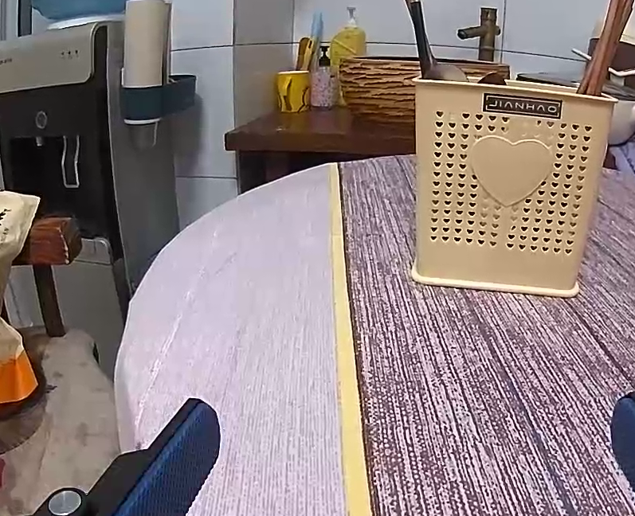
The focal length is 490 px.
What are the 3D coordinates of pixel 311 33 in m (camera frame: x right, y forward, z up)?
(-0.036, 1.265, 0.621)

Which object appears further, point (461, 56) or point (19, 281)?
point (461, 56)

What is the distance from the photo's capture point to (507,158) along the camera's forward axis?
310 millimetres

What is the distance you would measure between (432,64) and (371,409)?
9.84 inches

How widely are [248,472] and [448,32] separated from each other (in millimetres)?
1290

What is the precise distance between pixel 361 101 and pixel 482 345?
0.793 meters

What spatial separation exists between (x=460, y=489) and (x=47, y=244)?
0.469 m

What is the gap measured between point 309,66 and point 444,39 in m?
0.379

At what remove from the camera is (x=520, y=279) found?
13.68 inches

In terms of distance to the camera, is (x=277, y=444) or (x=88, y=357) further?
(x=88, y=357)

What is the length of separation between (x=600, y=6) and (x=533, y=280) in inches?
46.41

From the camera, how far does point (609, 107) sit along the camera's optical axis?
0.271 metres

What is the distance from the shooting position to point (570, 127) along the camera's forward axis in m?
0.287

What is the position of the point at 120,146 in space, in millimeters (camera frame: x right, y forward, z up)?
(-395, 894, 213)

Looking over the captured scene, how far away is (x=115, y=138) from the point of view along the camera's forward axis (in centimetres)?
87.5

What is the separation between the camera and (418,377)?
271 mm

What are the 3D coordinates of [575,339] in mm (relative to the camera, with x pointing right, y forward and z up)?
(169, 288, -55)

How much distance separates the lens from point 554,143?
295 mm

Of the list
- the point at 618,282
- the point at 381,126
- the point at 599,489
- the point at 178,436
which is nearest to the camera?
the point at 178,436

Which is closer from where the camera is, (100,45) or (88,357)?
(88,357)

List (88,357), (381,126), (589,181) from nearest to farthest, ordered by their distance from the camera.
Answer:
(589,181) → (88,357) → (381,126)

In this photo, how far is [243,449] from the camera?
0.227 meters

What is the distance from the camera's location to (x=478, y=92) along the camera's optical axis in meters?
0.298
